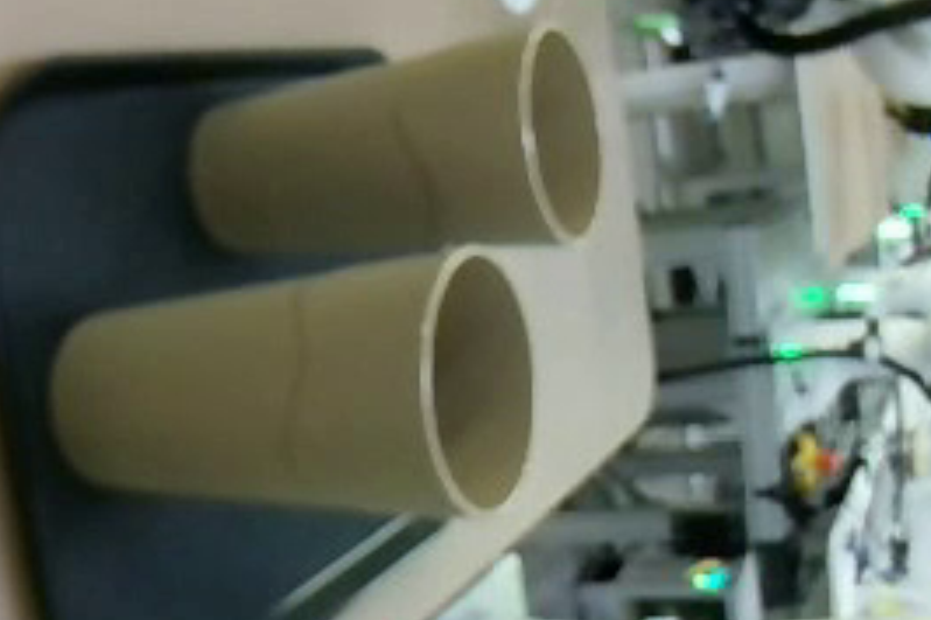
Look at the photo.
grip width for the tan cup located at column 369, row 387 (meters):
0.071
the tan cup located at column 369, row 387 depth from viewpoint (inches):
14.6
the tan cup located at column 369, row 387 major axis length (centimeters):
16.8
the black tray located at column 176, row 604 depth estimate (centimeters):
50.6
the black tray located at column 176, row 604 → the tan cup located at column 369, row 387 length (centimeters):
18.4
